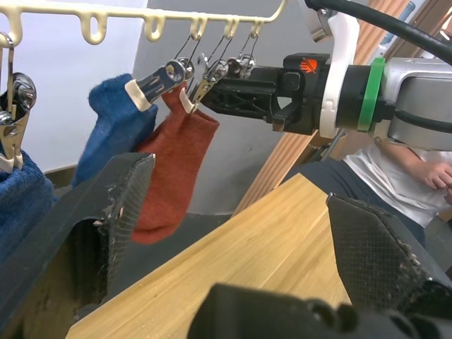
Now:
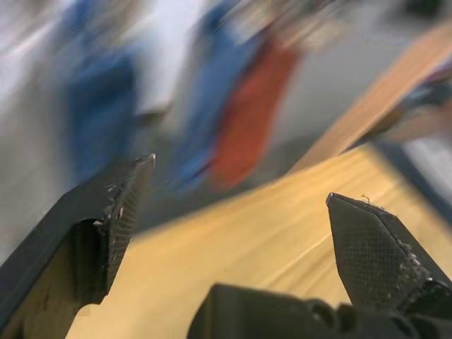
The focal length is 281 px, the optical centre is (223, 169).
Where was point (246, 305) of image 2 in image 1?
on the gripper
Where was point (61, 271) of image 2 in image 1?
on the gripper
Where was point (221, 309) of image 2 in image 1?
on the gripper
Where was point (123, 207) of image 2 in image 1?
on the gripper
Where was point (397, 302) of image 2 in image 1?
on the gripper
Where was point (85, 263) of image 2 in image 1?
on the gripper
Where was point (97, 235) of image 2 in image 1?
on the gripper
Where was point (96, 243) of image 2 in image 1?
on the gripper
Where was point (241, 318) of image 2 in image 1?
on the gripper
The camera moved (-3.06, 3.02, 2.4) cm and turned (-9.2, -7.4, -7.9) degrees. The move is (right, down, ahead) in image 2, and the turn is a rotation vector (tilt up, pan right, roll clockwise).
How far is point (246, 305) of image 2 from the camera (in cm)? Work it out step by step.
In image 1: it moves with the camera, so can't triangulate
Depth by eye ~ 5.0 cm
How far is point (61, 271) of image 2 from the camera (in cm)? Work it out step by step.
In image 1: it moves with the camera, so can't triangulate
Depth by eye ~ 5.8 cm
